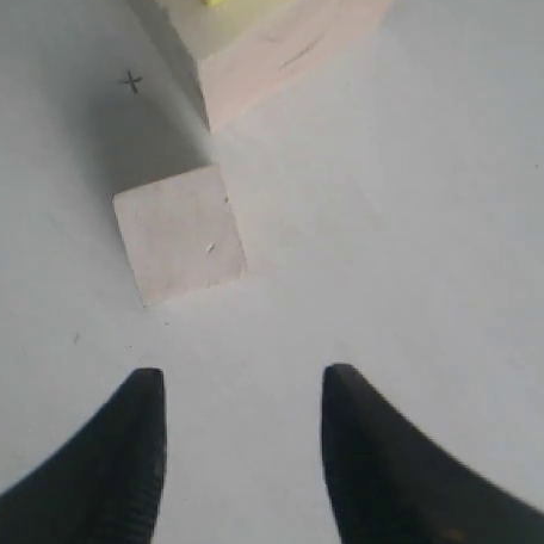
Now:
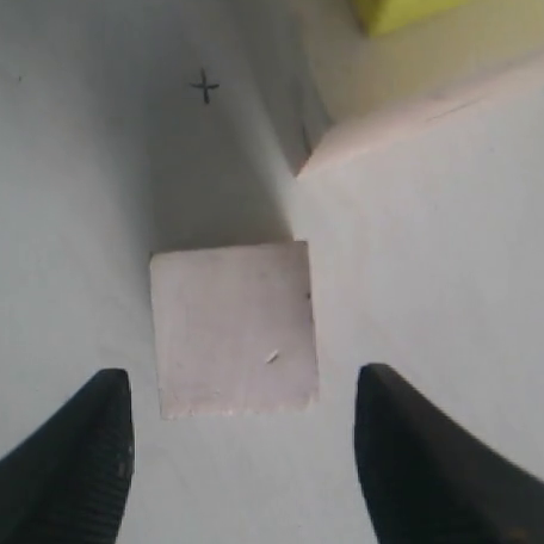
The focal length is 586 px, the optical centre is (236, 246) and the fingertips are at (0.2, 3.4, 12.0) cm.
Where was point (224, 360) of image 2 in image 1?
[177, 257]
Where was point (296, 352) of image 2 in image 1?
[225, 240]
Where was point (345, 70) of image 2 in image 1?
[198, 27]
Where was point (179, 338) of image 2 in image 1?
[143, 249]
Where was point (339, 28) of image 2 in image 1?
[191, 4]
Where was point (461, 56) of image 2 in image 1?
[269, 4]
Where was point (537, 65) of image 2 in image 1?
[338, 5]
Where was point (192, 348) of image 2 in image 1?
[153, 254]
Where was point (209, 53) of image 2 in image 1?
[129, 56]
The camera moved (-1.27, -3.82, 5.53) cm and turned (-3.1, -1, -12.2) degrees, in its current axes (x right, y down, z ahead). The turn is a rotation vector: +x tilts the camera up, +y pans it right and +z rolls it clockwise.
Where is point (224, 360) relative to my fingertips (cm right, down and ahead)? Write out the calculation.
Match in image 1: (177, 257)
Lens distortion: small
With the camera's turn undone = (177, 257) rotated by (3.1, 1, 12.2) degrees = (190, 214)
Shift in y = 214 - 360 = -146 px
Pixels from centre = 214 - 246 = -32 px
Depth = (focal length * move down - pixels from centre * move ahead) / shift = (586 * (-3.82) - (-32) * 5.53) / (-146) = (-2238.52 - (-176.96)) / (-146) = -2061.56 / (-146) = 14.1 cm
Right of the camera = (x - centre x) * depth / focal length = (224 - 236) * 14.1 / 586 = -0.3 cm
Down from the camera = (y - centre y) * depth / focal length = (360 - 246) * 14.1 / 586 = 2.7 cm
From the fingertips = (right, down, depth) - fingertips = (-0.3, 2.7, 14.1) - (0.2, 3.4, 12.0) = (-0.5, -0.7, 2.1) cm
Between the fingers? no
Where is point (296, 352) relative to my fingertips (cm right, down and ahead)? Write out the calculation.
Match in image 1: (225, 240)
Lens distortion: small
With the camera's turn undone = (225, 240) rotated by (3.1, 1, 12.2) degrees = (240, 207)
Shift in y = 207 - 352 = -145 px
Pixels from centre = 207 - 246 = -39 px
Depth = (focal length * move down - pixels from centre * move ahead) / shift = (586 * (-3.82) - (-39) * 5.53) / (-145) = (-2238.52 - (-215.67)) / (-145) = -2022.85 / (-145) = 14.0 cm
Right of the camera = (x - centre x) * depth / focal length = (296 - 236) * 14.0 / 586 = 1.4 cm
Down from the camera = (y - centre y) * depth / focal length = (352 - 246) * 14.0 / 586 = 2.5 cm
From the fingertips = (right, down, depth) - fingertips = (1.4, 2.5, 14.0) - (0.2, 3.4, 12.0) = (1.2, -0.9, 2.0) cm
Between the fingers? no
